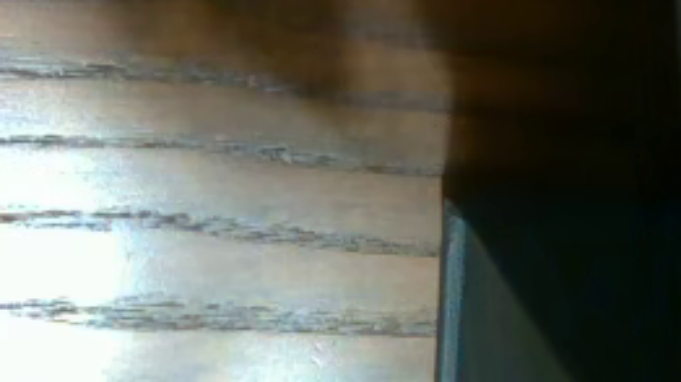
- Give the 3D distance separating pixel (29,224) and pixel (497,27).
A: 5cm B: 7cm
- B
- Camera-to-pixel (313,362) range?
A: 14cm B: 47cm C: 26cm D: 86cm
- A
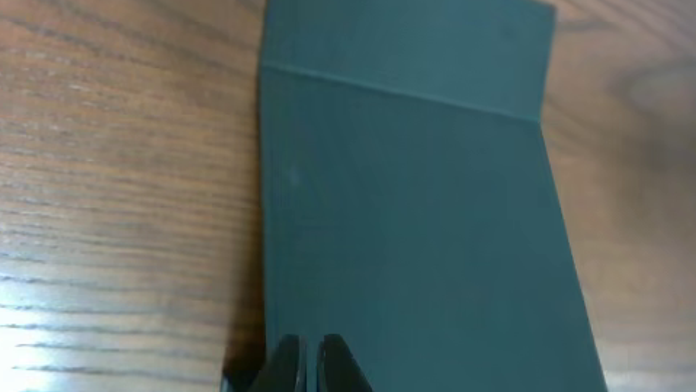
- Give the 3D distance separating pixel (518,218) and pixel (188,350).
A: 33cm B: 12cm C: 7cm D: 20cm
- D
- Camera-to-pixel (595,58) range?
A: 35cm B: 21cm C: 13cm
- A
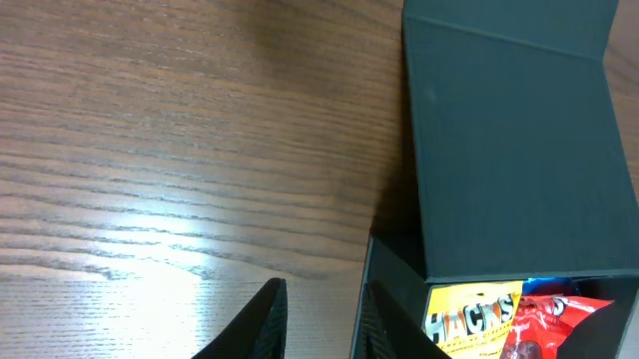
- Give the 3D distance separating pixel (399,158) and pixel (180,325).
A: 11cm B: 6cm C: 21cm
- C
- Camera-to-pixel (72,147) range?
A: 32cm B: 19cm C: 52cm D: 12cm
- B
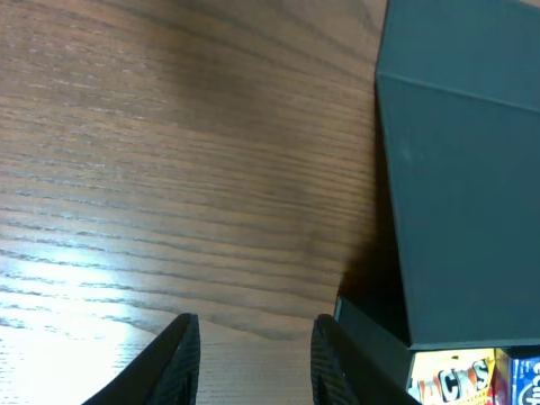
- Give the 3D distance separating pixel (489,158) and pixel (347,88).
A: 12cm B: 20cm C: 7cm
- A
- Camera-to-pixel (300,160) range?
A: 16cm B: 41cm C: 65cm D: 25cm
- D
